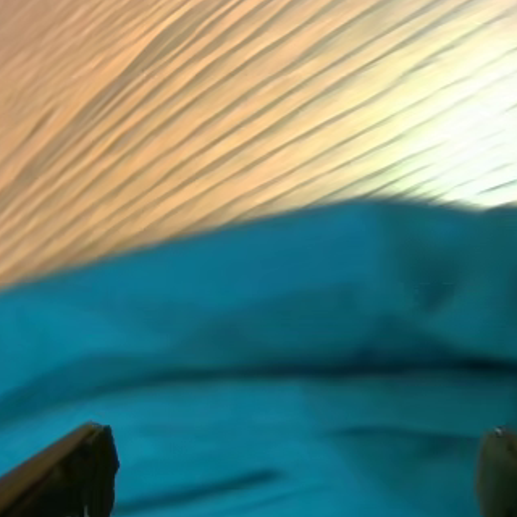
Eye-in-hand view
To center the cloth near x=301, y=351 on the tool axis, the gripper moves 0.2 centimeters right and 5.2 centimeters down.
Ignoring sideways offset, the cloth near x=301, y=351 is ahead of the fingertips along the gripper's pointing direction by 10.9 centimeters.
